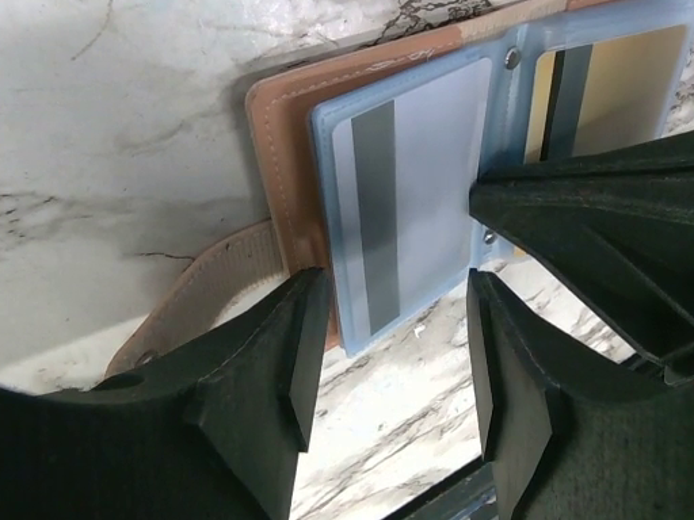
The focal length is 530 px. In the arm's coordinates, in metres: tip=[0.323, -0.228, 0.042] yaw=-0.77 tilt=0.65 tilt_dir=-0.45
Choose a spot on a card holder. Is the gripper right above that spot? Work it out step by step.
Card holder: pixel (403, 144)
Going straight down, the gripper lands at: (372, 256)
Error right in the picture ≈ 0.011 m
Error up in the picture ≈ 0.034 m
Picture right, in the arm's axes = (cos(yaw), sin(yaw)) = (cos(-0.77), sin(-0.77)) = (0.718, -0.696)
Picture up, in the arm's axes = (-sin(yaw), cos(yaw)) = (0.696, 0.718)
Move = error right · picture right + error up · picture up = 0.011 · (0.718, -0.696) + 0.034 · (0.696, 0.718) = (0.032, 0.017) m
Target = tip + move = (0.323, -0.228) + (0.032, 0.017) = (0.355, -0.211) m
Length of the move = √(0.032² + 0.017²) = 0.036 m
Lined up (within 0.02 m)? 0.036 ≥ 0.02, so no
